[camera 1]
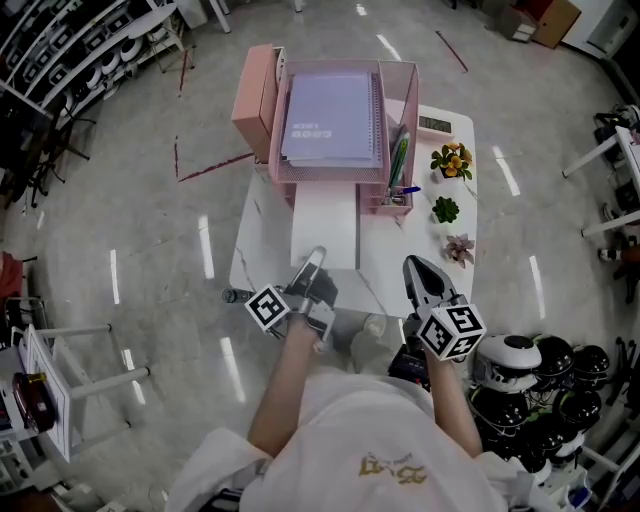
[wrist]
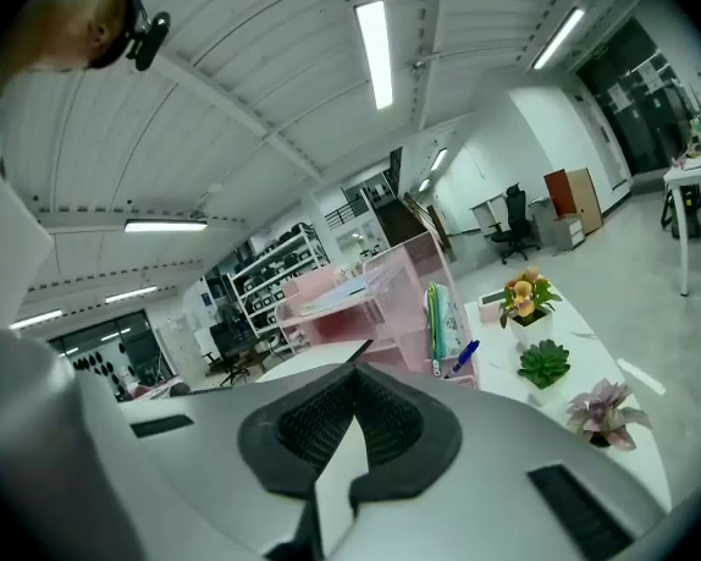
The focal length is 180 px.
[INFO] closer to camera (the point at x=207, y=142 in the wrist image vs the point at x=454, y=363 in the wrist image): the point at x=454, y=363 in the wrist image
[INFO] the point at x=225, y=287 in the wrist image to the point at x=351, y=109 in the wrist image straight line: 5.1 m
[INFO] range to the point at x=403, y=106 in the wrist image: 2.1 m
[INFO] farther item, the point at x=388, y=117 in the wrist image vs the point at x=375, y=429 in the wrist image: the point at x=388, y=117 in the wrist image
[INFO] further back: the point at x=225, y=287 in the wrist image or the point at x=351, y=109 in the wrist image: the point at x=225, y=287 in the wrist image
